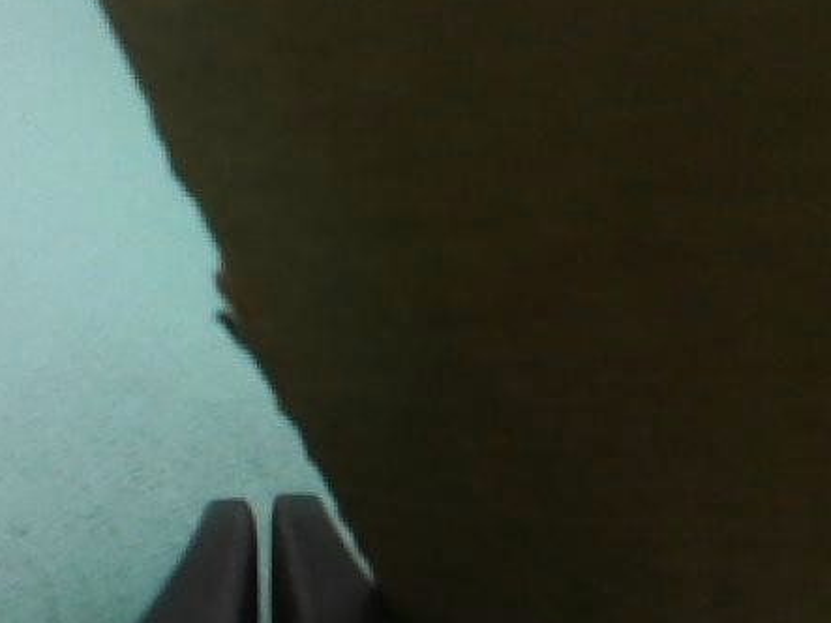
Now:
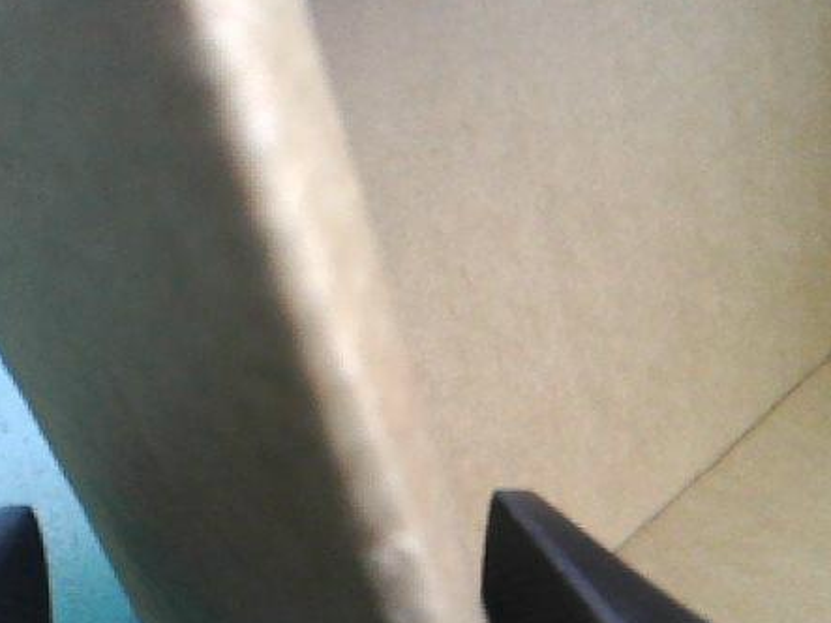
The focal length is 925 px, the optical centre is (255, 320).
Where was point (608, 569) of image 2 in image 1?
on the gripper
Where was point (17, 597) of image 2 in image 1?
on the gripper
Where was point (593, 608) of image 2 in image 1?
on the gripper
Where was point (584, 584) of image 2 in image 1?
on the gripper
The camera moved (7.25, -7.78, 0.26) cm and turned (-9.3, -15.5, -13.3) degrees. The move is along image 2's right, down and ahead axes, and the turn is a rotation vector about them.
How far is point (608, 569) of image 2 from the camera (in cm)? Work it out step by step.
Same point in image 1: it moves with the camera, so can't triangulate
Depth by eye: about 9.4 cm
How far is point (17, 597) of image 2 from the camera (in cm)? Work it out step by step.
Same point in image 1: it moves with the camera, so can't triangulate
Depth by eye: about 10.5 cm
